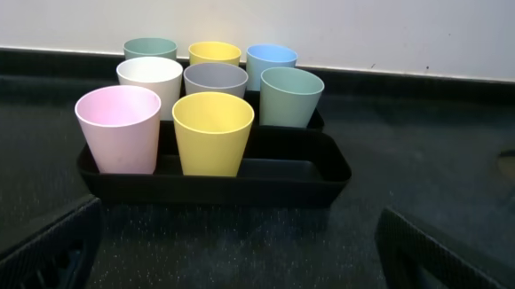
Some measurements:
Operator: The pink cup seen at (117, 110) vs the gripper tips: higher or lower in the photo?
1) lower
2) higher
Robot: 2
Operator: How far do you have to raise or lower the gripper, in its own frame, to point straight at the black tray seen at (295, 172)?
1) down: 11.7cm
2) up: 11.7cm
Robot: 1
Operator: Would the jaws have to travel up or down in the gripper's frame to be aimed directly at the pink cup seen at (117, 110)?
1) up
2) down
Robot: 2
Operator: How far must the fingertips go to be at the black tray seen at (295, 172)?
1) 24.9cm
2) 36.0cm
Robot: 1
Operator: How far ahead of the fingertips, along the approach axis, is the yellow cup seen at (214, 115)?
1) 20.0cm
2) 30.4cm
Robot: 1
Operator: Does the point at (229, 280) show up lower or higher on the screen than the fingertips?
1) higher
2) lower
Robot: 2
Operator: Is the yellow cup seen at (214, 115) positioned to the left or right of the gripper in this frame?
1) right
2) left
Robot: 2
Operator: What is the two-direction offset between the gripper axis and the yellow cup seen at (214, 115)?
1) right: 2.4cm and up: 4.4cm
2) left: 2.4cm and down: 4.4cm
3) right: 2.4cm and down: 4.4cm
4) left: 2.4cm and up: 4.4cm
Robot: 2
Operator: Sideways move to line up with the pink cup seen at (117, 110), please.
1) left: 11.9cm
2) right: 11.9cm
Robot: 1
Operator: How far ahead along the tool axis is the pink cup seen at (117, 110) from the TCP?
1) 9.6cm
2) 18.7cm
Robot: 2
